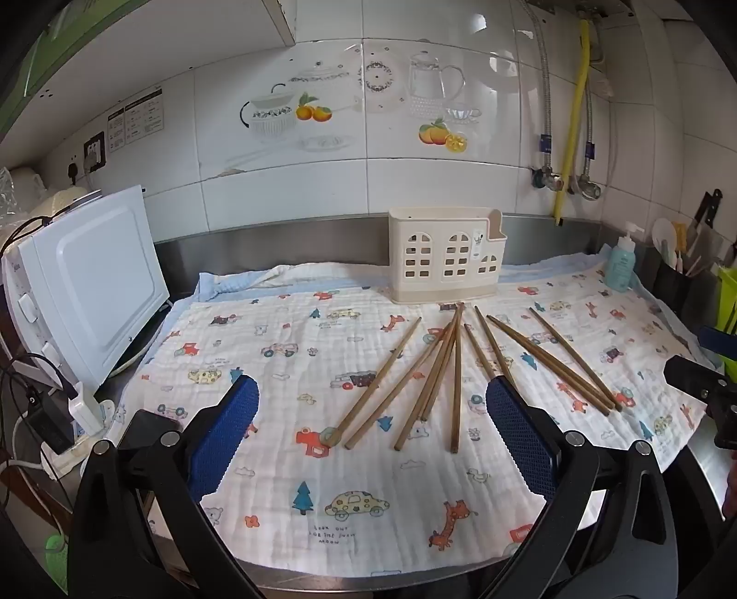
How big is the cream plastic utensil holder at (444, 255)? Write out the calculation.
Real size ≈ 15.5 cm
Opposite edges: (447, 207), (447, 301)
Apparent size = 301 − 207 = 94 px
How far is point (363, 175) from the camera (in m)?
0.495
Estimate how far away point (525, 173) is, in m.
0.515
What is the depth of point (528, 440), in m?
0.070
